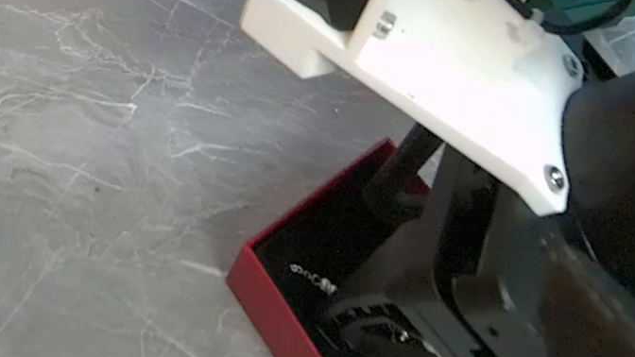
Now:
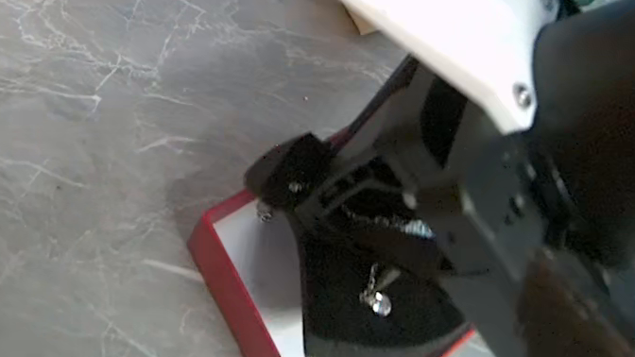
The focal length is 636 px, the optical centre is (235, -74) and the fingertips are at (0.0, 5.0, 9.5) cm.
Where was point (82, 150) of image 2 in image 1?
[119, 155]
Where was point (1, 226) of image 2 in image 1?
[42, 224]
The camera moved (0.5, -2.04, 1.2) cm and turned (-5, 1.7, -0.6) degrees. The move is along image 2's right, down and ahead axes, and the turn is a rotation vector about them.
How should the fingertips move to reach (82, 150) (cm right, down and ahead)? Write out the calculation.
In image 1: (119, 155)
Lens distortion: small
Corrected for the turn = (119, 155) rotated by (5, -1.7, 0.6) degrees = (101, 94)
Disparity in y = 94 - 150 = -56 px
Pixels from centre = 94 - (-74) = 168 px
Depth = (focal length * move down - pixels from centre * move ahead) / disparity = (636 * (-2.04) - 168 * 1.2) / (-56) = (-1297.44 - 201.6) / (-56) = -1499.04 / (-56) = 26.8 cm
Right of the camera ≈ -6.4 cm
Down from the camera ≈ 8.9 cm
Offset = (right, down, depth) - fingertips = (-6.4, 8.9, 26.8) - (0.0, 5.0, 9.5) = (-6.4, 3.9, 17.3) cm
If I closed now, would that point be between the fingertips? no
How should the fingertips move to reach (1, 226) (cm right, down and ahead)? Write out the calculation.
In image 1: (42, 224)
Lens distortion: small
Corrected for the turn = (42, 224) rotated by (5, -1.7, 0.6) degrees = (26, 159)
Disparity in y = 159 - 226 = -67 px
Pixels from centre = 159 - (-74) = 233 px
Depth = (focal length * move down - pixels from centre * move ahead) / disparity = (636 * (-2.04) - 233 * 1.2) / (-67) = (-1297.44 - 279.6) / (-67) = -1577.04 / (-67) = 23.5 cm
Right of the camera ≈ -8.7 cm
Down from the camera ≈ 10.4 cm
Offset = (right, down, depth) - fingertips = (-8.7, 10.4, 23.5) - (0.0, 5.0, 9.5) = (-8.7, 5.4, 14.0) cm
If I closed now, would that point be between the fingertips? no
